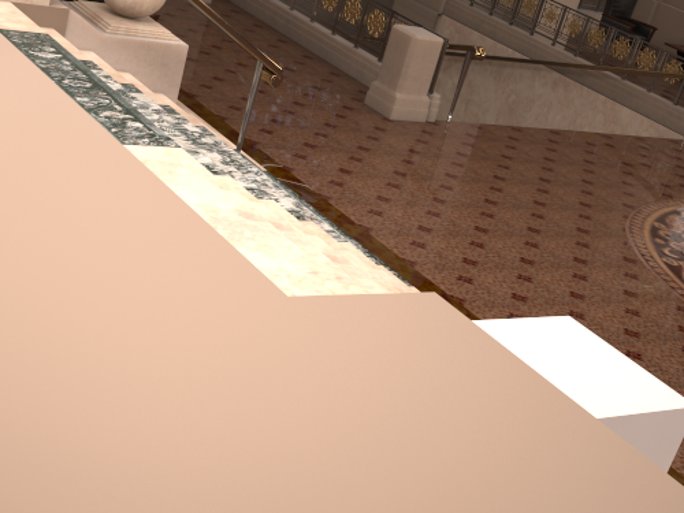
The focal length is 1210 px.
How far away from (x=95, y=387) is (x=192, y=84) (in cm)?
745

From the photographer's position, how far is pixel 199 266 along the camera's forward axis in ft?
15.6

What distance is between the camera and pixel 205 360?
4041mm

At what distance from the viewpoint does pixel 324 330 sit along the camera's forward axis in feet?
14.8

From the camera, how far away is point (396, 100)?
11.5 meters

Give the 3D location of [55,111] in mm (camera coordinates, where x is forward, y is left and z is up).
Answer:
(6018, 1428, 719)

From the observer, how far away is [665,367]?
25.4 feet

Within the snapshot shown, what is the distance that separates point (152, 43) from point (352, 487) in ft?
18.3

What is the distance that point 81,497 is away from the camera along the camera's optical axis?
3.14 meters

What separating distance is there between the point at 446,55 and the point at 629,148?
4.94 meters

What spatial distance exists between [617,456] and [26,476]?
82.6 inches

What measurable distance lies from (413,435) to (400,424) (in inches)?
2.7

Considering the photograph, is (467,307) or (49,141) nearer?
(49,141)

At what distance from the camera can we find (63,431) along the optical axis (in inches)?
134

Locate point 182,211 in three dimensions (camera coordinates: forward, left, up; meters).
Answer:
(5.24, 0.69, 0.19)

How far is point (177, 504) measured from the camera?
10.6ft

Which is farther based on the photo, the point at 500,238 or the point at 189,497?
the point at 500,238

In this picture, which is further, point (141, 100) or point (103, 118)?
point (141, 100)

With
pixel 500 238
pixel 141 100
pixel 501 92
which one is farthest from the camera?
pixel 501 92

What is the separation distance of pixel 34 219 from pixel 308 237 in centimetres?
174

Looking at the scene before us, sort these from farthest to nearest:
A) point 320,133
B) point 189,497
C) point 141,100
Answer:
point 320,133 > point 141,100 > point 189,497

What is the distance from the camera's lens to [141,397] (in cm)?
370

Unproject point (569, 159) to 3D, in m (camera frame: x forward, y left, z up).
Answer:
(12.04, -2.24, 0.94)
